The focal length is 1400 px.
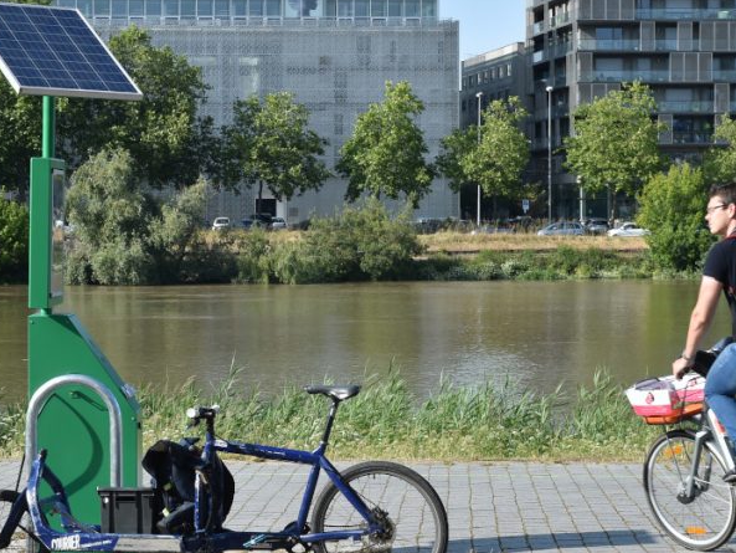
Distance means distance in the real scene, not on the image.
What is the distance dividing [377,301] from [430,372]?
24.3 m

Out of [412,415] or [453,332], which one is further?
[453,332]

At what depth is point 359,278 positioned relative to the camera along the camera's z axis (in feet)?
213

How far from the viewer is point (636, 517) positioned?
27.8 ft

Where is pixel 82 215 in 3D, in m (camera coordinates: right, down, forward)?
(-12.67, -2.70, 61.74)

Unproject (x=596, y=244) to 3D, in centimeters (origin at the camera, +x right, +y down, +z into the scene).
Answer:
(1149, -163, 7132)

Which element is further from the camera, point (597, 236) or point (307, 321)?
point (597, 236)

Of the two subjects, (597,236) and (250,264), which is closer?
(250,264)

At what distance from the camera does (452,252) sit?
69.5m

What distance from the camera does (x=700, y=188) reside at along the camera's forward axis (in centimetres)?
7237

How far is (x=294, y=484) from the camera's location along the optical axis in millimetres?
9714

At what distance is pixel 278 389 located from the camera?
2320 centimetres

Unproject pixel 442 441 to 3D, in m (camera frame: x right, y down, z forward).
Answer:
(0.64, 1.43, 12.18)

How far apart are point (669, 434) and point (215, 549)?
2733 millimetres

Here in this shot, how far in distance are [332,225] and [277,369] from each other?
1483 inches

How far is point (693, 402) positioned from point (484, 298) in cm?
4459

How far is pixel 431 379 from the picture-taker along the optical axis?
84.0 ft

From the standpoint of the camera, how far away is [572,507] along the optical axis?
878cm

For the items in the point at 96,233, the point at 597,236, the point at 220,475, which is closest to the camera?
the point at 220,475

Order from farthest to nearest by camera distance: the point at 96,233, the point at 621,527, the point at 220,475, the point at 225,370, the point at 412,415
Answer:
the point at 96,233, the point at 225,370, the point at 412,415, the point at 621,527, the point at 220,475

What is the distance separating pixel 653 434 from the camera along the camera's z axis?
13242 mm

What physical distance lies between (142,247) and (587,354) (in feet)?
111

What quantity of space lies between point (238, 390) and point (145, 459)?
16.0 metres
